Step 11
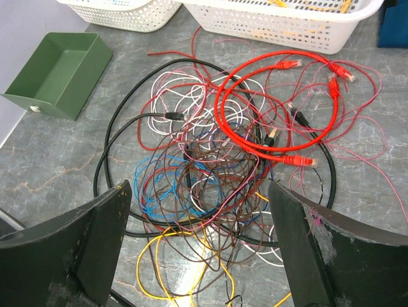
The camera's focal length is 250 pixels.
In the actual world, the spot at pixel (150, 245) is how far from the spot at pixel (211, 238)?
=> That's roughly 3.8 inches.
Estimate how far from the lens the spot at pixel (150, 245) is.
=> That's 14.8 inches.
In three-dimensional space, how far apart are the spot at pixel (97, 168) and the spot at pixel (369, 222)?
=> Estimated: 17.1 inches.
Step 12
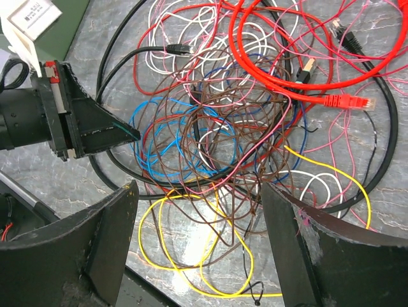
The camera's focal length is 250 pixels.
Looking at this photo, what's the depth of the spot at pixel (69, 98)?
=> Depth: 9.8 inches.
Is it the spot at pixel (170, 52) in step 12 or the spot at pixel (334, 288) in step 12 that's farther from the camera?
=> It would be the spot at pixel (170, 52) in step 12.
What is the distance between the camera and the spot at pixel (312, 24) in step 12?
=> The depth is 11.7 inches.
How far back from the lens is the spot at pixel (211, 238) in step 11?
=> Looks like 13.8 inches.
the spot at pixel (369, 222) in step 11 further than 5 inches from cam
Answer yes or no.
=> yes
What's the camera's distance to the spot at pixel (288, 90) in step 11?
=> 16.4 inches from the camera.
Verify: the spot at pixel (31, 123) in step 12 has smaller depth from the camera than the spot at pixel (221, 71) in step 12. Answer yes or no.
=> yes
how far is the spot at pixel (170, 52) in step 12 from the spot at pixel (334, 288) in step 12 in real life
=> Around 13.6 inches, point to point.
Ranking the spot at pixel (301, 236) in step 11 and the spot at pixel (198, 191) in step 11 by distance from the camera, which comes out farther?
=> the spot at pixel (198, 191) in step 11
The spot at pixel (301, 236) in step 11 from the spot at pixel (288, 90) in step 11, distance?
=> roughly 14.2 inches
